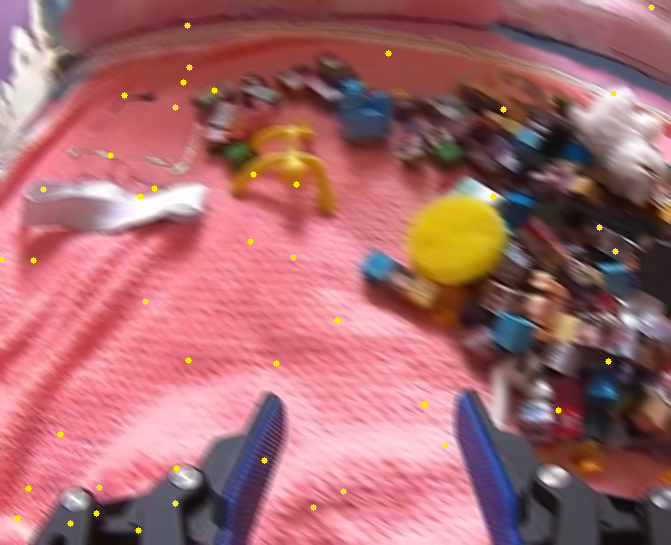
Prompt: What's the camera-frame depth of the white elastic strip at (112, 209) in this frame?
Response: 0.308 m

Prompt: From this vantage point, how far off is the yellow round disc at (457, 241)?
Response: 0.275 m

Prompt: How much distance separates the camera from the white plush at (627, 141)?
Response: 0.268 m

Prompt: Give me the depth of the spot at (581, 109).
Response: 0.310 m

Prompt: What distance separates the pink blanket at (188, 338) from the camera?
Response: 0.263 m

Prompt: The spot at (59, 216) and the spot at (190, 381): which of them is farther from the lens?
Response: The spot at (59, 216)

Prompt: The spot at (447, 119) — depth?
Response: 0.390 m

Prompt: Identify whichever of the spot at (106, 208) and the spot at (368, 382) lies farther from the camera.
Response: The spot at (106, 208)

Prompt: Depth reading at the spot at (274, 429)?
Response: 0.109 m

